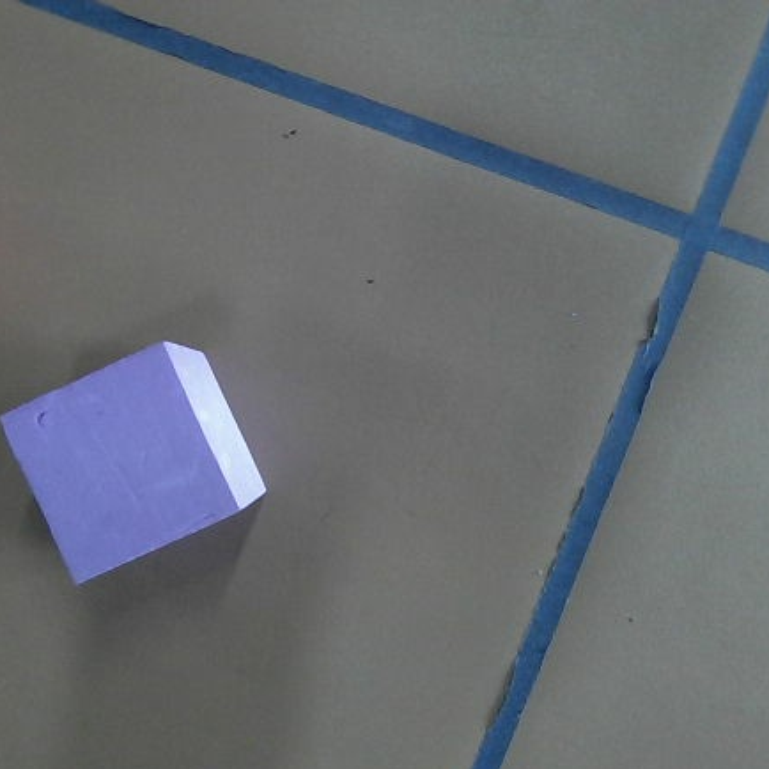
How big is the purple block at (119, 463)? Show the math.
Real size ≈ 7.5 cm
Endpoints: (38, 501), (231, 412)
Size in pixels = √((231 − 38)² + (501 − 412)²) = 213 px
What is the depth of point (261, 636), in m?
0.321
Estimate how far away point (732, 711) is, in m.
0.311
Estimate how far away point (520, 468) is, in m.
0.313
